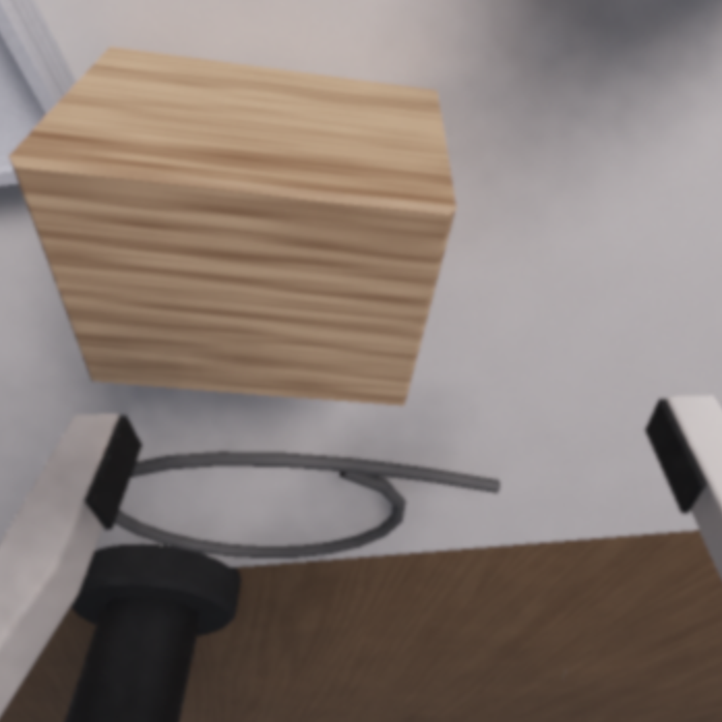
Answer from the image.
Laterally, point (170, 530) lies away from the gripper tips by 107 millimetres left.
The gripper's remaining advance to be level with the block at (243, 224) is 15 millimetres.
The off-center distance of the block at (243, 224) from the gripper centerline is 25 millimetres left.
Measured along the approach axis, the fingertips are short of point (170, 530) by 76 millimetres.
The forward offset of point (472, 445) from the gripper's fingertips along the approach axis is 70 millimetres.
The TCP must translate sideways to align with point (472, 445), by 36 millimetres right.
